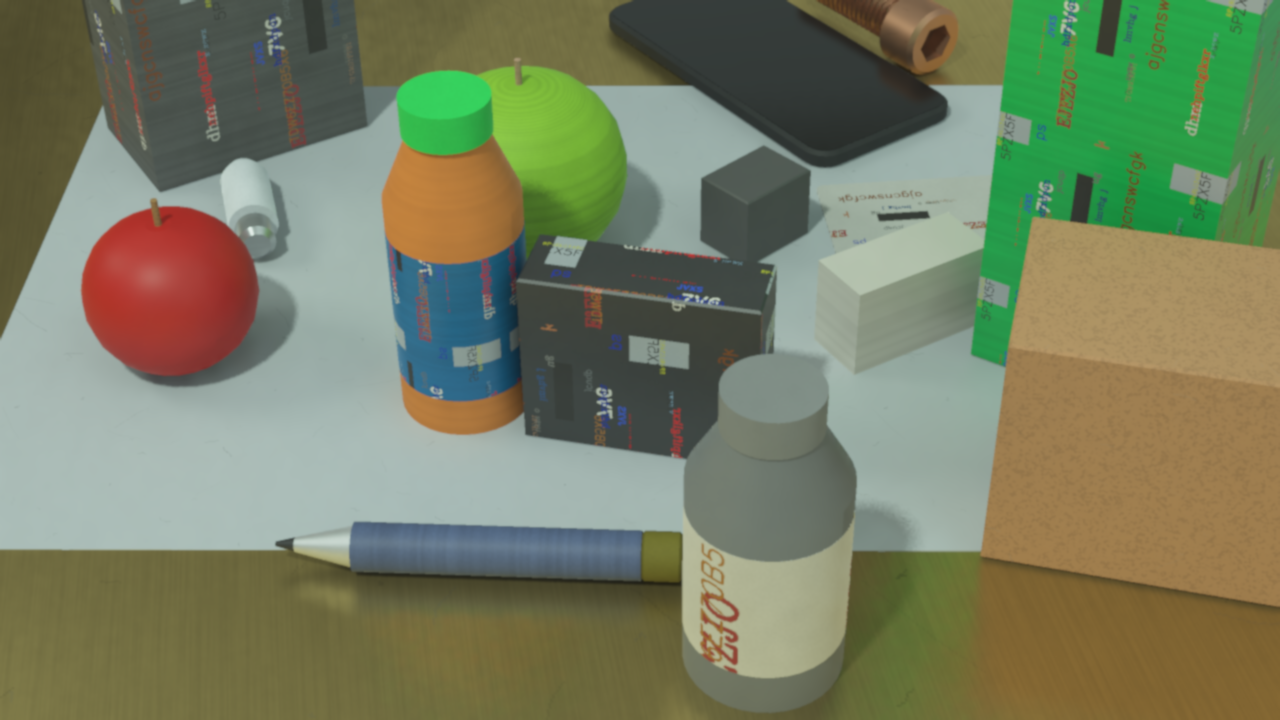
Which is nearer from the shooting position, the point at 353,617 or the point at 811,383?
the point at 811,383

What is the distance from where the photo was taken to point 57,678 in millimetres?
596

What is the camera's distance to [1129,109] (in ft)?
2.049

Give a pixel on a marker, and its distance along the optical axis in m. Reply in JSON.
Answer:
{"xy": [498, 550], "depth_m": 0.618}

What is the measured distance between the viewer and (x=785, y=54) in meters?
0.872

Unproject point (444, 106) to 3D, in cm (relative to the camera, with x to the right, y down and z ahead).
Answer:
(-6.1, -7.9, 62.0)

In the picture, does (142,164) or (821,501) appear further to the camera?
(142,164)

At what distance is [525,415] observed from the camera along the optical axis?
2.218 feet

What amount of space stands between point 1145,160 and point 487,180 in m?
0.210

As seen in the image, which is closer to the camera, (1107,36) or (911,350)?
(1107,36)

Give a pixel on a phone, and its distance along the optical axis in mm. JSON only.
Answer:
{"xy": [783, 74], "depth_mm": 858}

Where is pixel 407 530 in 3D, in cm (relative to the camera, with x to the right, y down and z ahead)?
(-7.3, 5.4, 62.2)

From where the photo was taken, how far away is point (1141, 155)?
0.631 m

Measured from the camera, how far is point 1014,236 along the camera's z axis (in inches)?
26.61

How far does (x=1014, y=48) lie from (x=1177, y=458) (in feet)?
0.470

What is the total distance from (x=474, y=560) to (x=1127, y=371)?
207mm

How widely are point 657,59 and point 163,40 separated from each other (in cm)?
22.3

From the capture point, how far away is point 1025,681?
59.2 cm

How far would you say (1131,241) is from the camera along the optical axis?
2.038 feet
